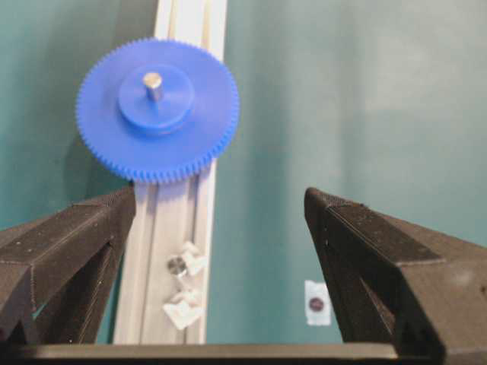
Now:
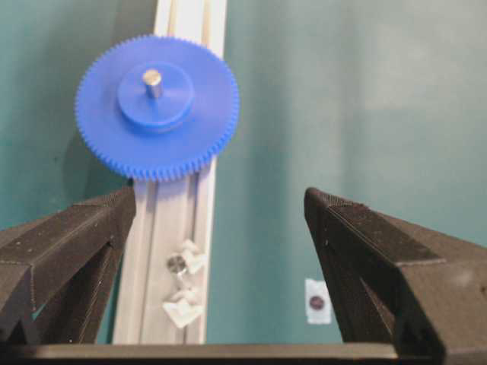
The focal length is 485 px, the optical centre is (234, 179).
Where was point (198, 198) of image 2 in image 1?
[198, 199]
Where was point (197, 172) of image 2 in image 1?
[197, 174]
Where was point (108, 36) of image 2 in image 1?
[108, 38]
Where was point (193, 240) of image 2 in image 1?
[193, 242]
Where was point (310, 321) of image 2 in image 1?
[309, 322]
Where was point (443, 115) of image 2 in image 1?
[442, 117]
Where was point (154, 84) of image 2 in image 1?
[154, 87]
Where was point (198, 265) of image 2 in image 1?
[198, 267]
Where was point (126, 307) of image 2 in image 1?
[127, 308]
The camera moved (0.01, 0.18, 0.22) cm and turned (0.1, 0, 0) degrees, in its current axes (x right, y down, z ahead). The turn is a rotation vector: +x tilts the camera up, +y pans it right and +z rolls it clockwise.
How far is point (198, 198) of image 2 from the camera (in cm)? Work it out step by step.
Same point in image 1: (198, 199)
Lens distortion: small
With the camera's turn undone = (198, 199) rotated by (-0.1, 0, 0) degrees = (198, 200)
Disparity in y = 200 - 198 = 2 px, too small to triangulate
Depth by eye ~ 37.5 cm
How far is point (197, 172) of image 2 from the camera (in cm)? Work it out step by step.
Same point in image 1: (197, 174)
Lens distortion: small
With the camera's turn undone = (197, 174) rotated by (-0.1, 0, 0) degrees = (197, 175)
Disparity in y = 175 - 172 = 3 px, too small to triangulate
Depth by eye ~ 38.5 cm
